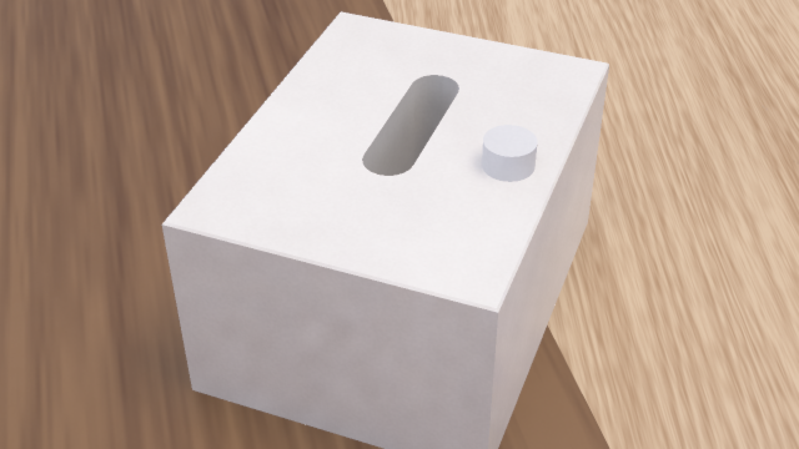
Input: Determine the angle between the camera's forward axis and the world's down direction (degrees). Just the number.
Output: 50
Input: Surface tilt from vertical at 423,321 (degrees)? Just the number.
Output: 0
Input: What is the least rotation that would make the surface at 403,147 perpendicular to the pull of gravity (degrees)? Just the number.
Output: 90
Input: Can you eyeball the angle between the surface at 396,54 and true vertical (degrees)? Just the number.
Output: 90
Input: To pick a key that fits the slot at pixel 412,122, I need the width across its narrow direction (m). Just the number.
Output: 0.012
